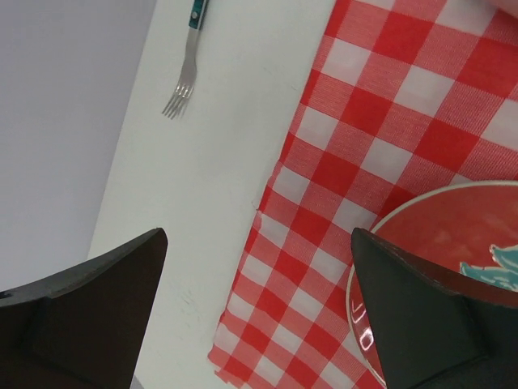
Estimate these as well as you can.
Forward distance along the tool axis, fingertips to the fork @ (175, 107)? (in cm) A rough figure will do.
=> Around 25 centimetres forward.
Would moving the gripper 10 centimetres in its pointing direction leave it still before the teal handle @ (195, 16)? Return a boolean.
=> True
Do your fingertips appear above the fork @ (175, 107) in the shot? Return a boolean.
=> False.
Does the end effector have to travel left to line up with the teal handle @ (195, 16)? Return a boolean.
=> True
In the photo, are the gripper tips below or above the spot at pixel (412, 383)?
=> The gripper tips appear above the spot at pixel (412, 383) in the photo.
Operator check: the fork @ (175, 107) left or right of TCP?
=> That's left.
